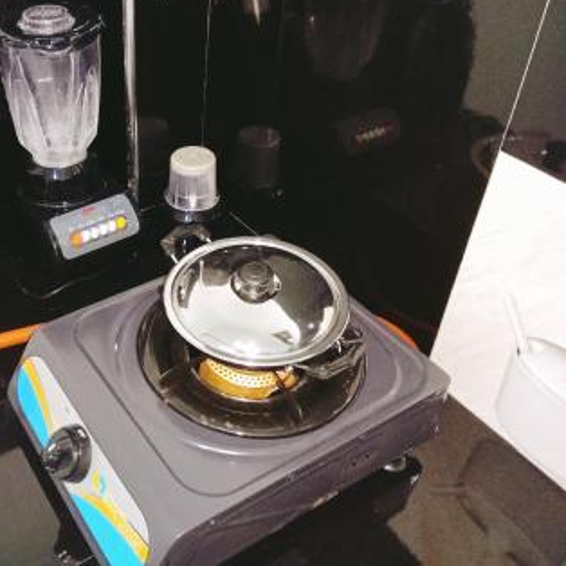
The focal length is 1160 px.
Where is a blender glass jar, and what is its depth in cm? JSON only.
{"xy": [51, 80], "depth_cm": 127.7}
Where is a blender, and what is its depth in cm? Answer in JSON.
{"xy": [62, 134], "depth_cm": 130.4}
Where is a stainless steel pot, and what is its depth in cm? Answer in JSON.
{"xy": [258, 303], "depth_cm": 99.4}
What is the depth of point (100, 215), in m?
1.234
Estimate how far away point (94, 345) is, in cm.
106.3
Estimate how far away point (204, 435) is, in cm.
98.0
